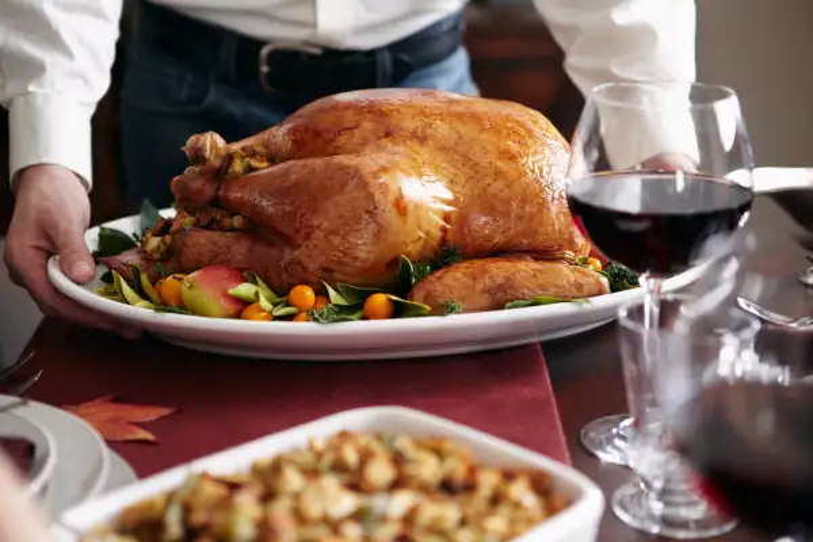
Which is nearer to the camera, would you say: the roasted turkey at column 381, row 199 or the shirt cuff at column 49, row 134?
The roasted turkey.
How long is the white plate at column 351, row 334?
43.3 centimeters.
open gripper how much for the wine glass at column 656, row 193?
11.3 centimeters.
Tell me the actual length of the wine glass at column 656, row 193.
23.6 centimeters.
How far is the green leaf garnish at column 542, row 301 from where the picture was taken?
112.7 centimeters.
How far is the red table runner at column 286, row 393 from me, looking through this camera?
107.1 centimeters.
